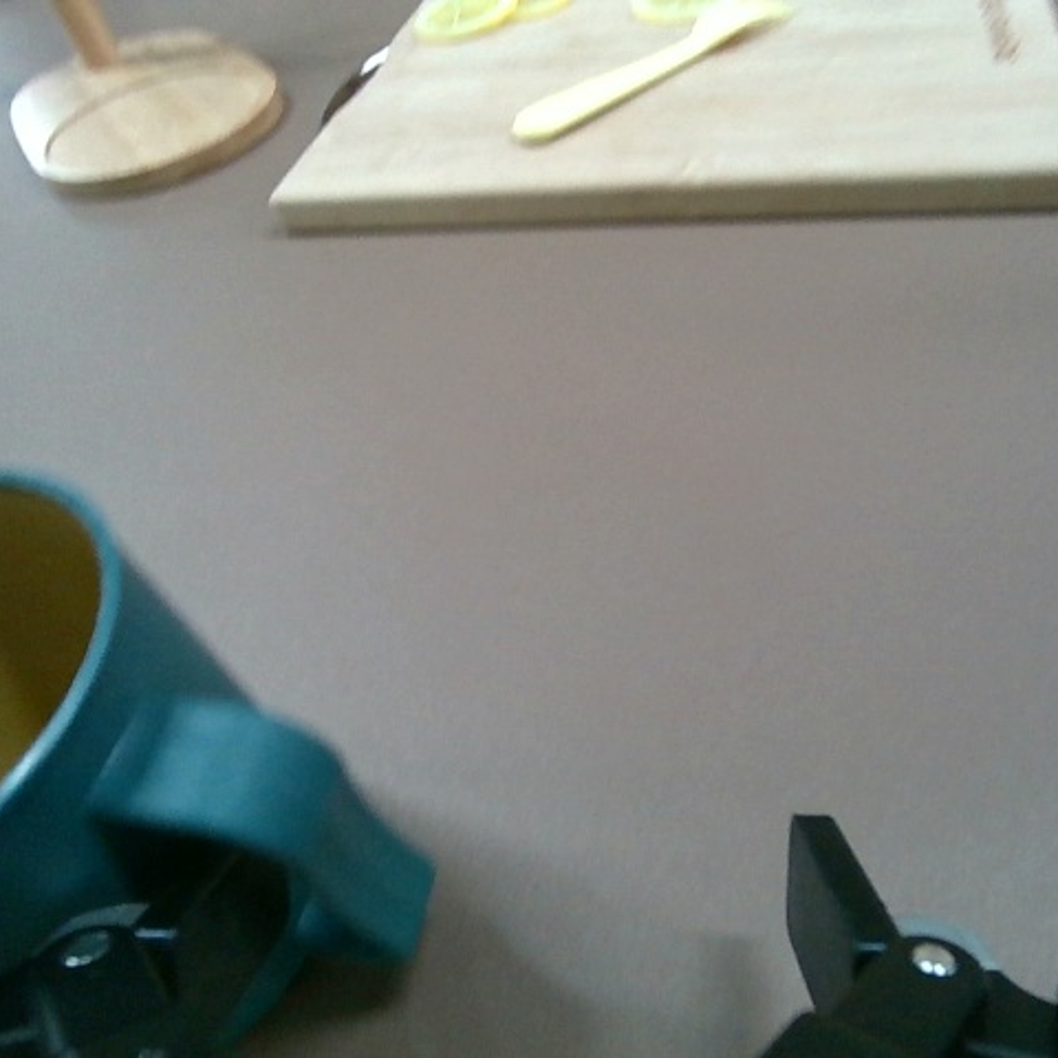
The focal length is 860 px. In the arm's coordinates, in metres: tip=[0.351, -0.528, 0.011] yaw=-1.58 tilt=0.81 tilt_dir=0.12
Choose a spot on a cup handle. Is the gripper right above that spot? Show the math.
Cup handle: pixel (261, 821)
Spot straight below the gripper: (558, 896)
Error right in the picture ≈ -0.025 m
Error up in the picture ≈ -0.014 m (as if seen from straight overhead; perspective puts the point's pixel above the landing spot)
Picture right, in the arm's axes = (cos(yaw), sin(yaw)) = (cos(-1.58), sin(-1.58)) = (-0.009, -1.000)
Picture up, in the arm's axes = (-sin(yaw), cos(yaw)) = (1.000, -0.009)
Move = error right × picture right + error up × picture up = -0.025 × (-0.009, -1.000) + (-0.014) × (1.000, -0.009) = (-0.014, 0.025) m
Target = tip + move = (0.351, -0.528) + (-0.014, 0.025) = (0.337, -0.503) m
Distance to move = √((-0.014)² + 0.025²) = 0.029 m
Lined up (within 0.02 m)? 0.029 ≥ 0.02, so no
